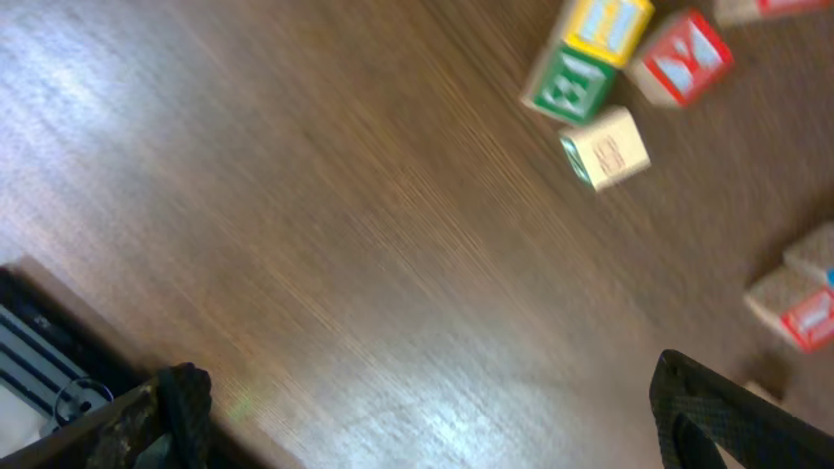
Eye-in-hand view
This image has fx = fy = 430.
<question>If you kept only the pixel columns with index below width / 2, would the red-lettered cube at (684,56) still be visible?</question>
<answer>no</answer>
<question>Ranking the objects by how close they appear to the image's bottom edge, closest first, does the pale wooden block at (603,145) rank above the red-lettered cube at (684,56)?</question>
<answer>yes</answer>
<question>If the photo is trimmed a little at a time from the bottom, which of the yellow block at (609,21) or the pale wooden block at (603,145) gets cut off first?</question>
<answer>the pale wooden block</answer>
